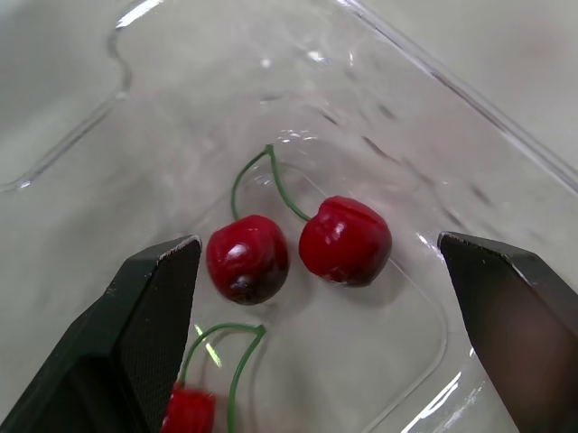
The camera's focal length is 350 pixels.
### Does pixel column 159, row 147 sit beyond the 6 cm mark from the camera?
yes

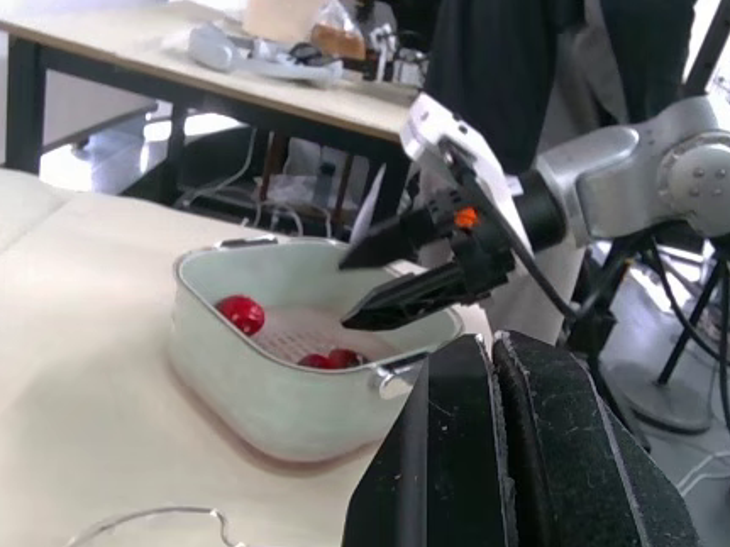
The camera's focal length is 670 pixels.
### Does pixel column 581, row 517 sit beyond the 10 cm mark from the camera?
no

